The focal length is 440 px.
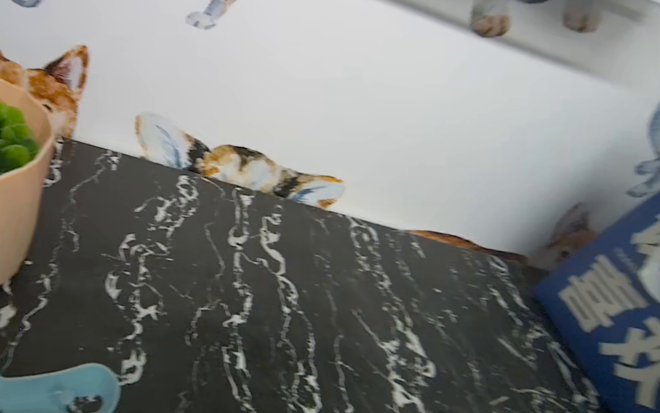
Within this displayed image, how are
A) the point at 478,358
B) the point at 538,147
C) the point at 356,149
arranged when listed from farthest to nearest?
the point at 538,147, the point at 356,149, the point at 478,358

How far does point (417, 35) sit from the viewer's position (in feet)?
1.662

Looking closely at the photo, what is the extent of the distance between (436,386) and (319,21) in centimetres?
36.0

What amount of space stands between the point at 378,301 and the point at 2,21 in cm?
49.4

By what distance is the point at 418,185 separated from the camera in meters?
0.630

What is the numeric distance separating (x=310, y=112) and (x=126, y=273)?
28.4 cm

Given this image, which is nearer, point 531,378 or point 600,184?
point 531,378

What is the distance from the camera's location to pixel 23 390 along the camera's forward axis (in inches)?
9.01

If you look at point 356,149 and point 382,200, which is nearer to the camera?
point 356,149

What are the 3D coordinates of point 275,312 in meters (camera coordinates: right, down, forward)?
(-0.055, 0.093, 0.413)

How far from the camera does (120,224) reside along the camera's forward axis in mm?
396

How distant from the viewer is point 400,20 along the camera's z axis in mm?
492

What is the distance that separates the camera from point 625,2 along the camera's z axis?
540 millimetres

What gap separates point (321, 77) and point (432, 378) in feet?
1.031

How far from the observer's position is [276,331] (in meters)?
0.396

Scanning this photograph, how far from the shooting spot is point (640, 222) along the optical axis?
576mm

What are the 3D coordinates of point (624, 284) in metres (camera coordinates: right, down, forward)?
(0.304, 0.076, 0.563)
